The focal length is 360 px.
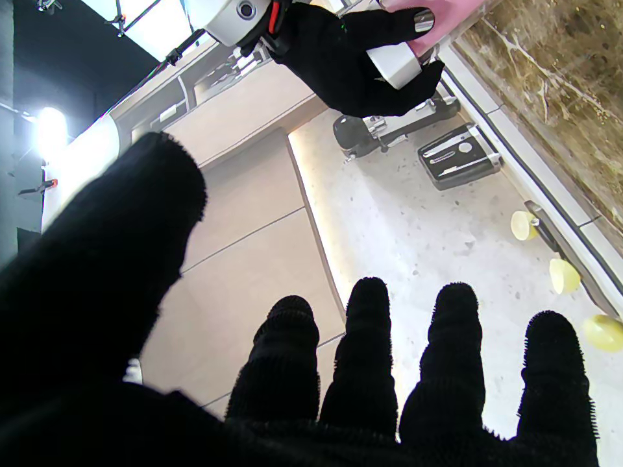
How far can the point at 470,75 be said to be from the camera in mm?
615

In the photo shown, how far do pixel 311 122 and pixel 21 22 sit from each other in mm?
2617

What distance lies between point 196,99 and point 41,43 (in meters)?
2.273

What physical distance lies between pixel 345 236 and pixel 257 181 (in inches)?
9.69

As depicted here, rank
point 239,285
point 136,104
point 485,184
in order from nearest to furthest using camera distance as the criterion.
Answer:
1. point 485,184
2. point 239,285
3. point 136,104

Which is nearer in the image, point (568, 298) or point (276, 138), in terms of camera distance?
point (568, 298)

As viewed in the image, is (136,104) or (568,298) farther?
(136,104)

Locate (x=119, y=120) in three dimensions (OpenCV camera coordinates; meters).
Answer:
(-0.494, -0.291, 0.948)

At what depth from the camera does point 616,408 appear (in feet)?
1.146

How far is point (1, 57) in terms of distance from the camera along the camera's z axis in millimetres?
2159

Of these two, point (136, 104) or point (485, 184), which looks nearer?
point (485, 184)

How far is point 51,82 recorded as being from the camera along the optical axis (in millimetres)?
2386

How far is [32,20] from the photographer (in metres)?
2.295

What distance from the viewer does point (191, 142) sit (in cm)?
82.0

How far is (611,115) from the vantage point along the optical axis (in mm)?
267

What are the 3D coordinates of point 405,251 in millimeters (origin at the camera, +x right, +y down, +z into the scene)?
(138, 27, 508)

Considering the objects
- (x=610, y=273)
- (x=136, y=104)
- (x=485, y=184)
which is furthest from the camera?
(x=136, y=104)

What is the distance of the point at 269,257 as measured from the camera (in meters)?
0.626

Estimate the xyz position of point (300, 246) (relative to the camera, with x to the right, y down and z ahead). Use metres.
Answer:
(-0.017, 0.023, 0.604)

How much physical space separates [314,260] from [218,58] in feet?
2.239

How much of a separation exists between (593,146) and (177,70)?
918mm

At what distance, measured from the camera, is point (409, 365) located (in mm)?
438

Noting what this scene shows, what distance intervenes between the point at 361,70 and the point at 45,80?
282.5cm
